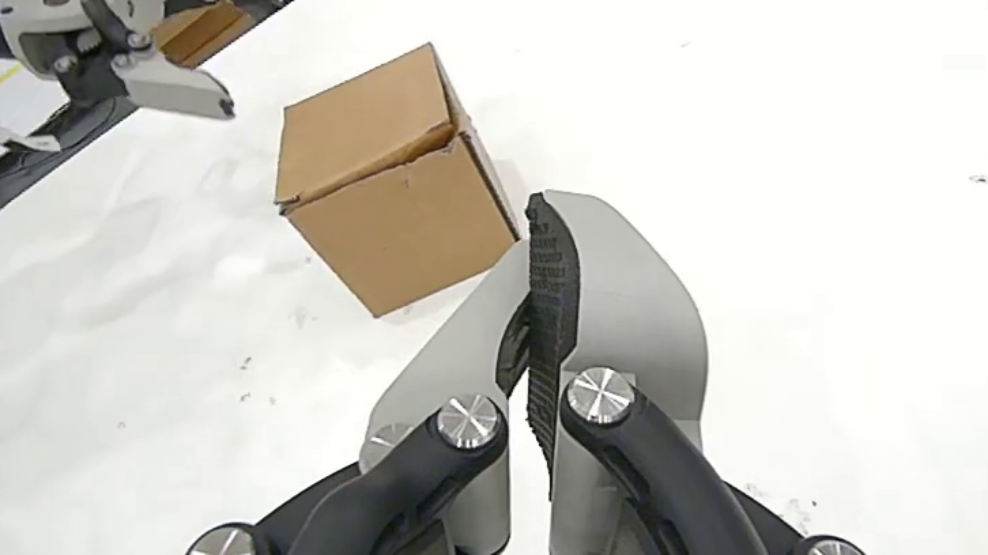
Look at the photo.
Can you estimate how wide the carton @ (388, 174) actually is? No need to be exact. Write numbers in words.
eight centimetres

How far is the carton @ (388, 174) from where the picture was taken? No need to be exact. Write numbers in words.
twenty-eight centimetres

